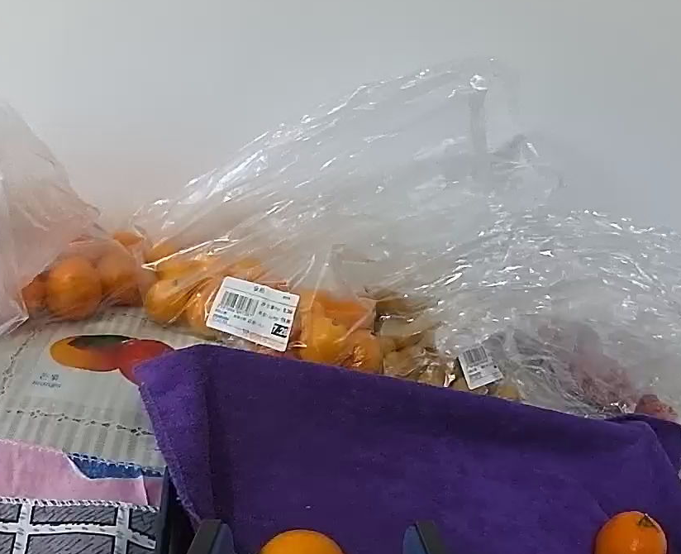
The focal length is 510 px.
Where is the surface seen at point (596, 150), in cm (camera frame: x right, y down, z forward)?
(23.9, -13.2, 43.2)

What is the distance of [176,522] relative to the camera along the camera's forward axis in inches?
5.92

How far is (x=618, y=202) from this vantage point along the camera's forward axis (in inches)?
17.98

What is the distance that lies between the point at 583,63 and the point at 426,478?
1.264 ft

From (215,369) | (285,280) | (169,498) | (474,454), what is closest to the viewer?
(169,498)

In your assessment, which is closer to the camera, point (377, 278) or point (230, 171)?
point (230, 171)

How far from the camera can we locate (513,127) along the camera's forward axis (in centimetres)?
41.3

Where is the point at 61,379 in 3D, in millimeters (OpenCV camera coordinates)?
(-150, 48, 240)

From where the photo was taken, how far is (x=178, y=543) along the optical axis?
145 millimetres

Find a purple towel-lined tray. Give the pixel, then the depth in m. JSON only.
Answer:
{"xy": [409, 460], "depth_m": 0.263}

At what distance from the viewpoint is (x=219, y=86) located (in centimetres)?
36.1

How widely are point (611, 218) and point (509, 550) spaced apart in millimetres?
228

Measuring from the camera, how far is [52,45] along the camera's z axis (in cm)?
32.0

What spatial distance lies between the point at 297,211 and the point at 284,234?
0.018 metres

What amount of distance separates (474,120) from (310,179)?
114 millimetres

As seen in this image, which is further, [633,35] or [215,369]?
[633,35]

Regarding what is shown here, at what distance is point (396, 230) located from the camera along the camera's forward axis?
1.190ft

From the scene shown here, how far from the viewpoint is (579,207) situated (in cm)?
45.2
